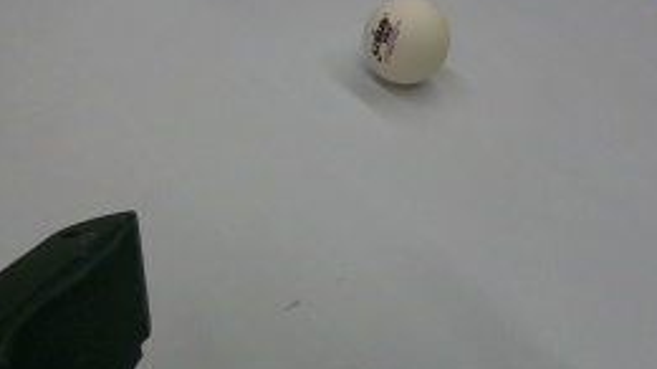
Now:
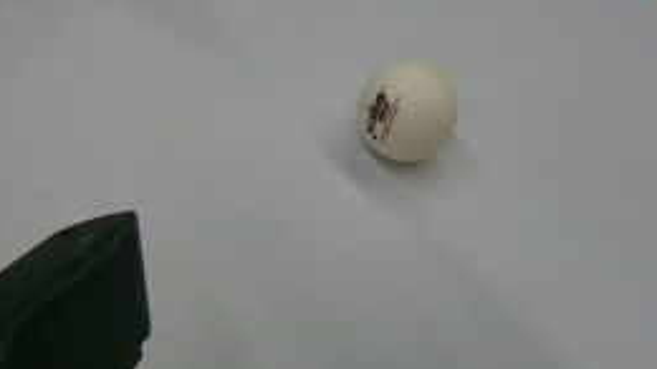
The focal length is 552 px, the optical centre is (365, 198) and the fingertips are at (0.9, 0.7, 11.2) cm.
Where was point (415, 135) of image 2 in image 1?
[414, 57]
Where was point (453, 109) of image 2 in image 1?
[445, 37]
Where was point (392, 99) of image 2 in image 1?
[394, 23]
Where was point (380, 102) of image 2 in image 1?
[383, 26]
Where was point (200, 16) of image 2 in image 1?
out of view
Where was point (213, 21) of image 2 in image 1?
out of view
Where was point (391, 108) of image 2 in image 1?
[393, 31]
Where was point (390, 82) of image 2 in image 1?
[392, 9]
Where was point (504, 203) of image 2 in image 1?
[492, 119]
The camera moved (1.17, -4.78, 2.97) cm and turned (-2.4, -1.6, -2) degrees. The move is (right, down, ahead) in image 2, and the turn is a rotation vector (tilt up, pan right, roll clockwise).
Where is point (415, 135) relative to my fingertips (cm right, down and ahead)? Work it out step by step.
In image 1: (414, 57)
Lens distortion: small
Without the rotation = (414, 57) rotated by (2.4, 1.6, 2) degrees = (436, 34)
Disparity in y = 34 - 135 = -101 px
Pixels from centre = 34 - 198 = -164 px
Depth = (focal length × move down - pixels from centre × move ahead) / disparity = (552 × (-4.78) - (-164) × 2.97) / (-101) = (-2638.56 - (-487.08)) / (-101) = -2151.48 / (-101) = 21.3 cm
Right of the camera = (x - centre x) × depth / focal length = (415 - 365) × 21.3 / 552 = 1.9 cm
Down from the camera = (y - centre y) × depth / focal length = (135 - 198) × 21.3 / 552 = -2.4 cm
From the fingertips = (right, down, depth) - fingertips = (1.9, -2.4, 21.3) - (0.9, 0.7, 11.2) = (1.0, -3.1, 10.1) cm
Between the fingers? no
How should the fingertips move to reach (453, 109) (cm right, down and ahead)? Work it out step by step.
In image 1: (445, 37)
Lens distortion: small
Without the rotation = (445, 37) rotated by (2.4, 1.6, 2) degrees = (468, 14)
Disparity in y = 14 - 109 = -95 px
Pixels from centre = 14 - 198 = -184 px
Depth = (focal length × move down - pixels from centre × move ahead) / disparity = (552 × (-4.78) - (-184) × 2.97) / (-95) = (-2638.56 - (-546.48)) / (-95) = -2092.08 / (-95) = 22.0 cm
Right of the camera = (x - centre x) × depth / focal length = (453 - 365) × 22.0 / 552 = 3.5 cm
Down from the camera = (y - centre y) × depth / focal length = (109 - 198) × 22.0 / 552 = -3.5 cm
From the fingertips = (right, down, depth) - fingertips = (3.5, -3.5, 22.0) - (0.9, 0.7, 11.2) = (2.6, -4.2, 10.8) cm
Between the fingers? no
